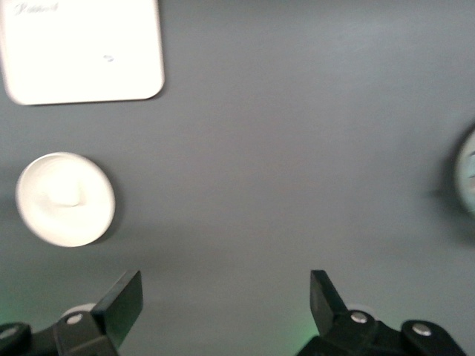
Along the camera's axes, how far is it from the bun at (65, 194) to the plate at (96, 219) in each of left/right, up/down and forward/back? Use cm. No need to be exact. right: 6, down: 5 and forward: 1
Fingers open to 50 cm. Is the bun too wide for them? (yes/no) no
Would the tray at (82, 52) have to shift to the right or to the left to be centred horizontally in the shot? right
In the camera image, is the tray at (82, 52) up or down from the bun? up
